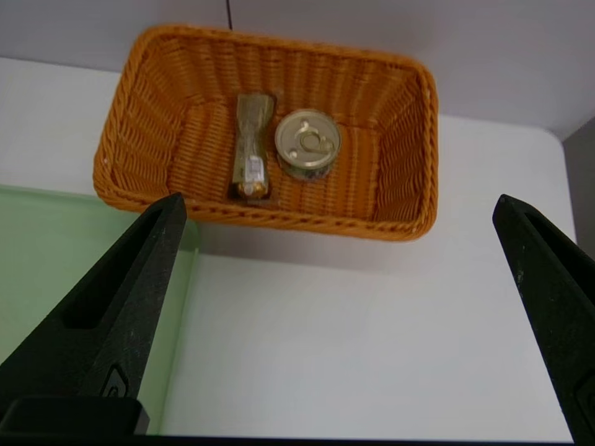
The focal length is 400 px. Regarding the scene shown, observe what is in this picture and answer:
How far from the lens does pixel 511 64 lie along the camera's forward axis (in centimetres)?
41.0

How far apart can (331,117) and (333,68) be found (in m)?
0.066

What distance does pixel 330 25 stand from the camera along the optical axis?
1.278ft

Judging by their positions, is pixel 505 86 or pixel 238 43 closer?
pixel 238 43

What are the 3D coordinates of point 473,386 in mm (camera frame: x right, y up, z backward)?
(169, -157, -380)

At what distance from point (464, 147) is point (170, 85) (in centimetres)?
34.5

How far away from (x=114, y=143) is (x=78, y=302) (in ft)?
1.020

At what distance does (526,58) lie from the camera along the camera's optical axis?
0.400 m

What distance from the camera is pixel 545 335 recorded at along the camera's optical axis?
91mm

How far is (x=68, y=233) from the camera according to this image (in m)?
0.409

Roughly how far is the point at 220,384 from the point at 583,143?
2.171 ft

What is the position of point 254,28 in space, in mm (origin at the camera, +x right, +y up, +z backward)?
(-43, 196, -404)

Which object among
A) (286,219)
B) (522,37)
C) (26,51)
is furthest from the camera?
(26,51)

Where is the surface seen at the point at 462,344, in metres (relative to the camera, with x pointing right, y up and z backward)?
(0.163, -0.121, -0.394)

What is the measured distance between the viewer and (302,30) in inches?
15.67

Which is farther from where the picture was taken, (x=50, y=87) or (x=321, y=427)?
(x=50, y=87)

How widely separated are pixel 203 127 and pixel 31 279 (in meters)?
0.234

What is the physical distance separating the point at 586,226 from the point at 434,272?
1.943 feet

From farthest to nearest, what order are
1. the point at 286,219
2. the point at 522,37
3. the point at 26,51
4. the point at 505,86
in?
the point at 26,51
the point at 505,86
the point at 522,37
the point at 286,219

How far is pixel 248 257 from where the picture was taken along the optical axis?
0.413 meters

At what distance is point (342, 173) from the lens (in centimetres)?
44.8

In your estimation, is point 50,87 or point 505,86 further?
point 50,87

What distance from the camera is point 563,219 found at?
0.454 metres
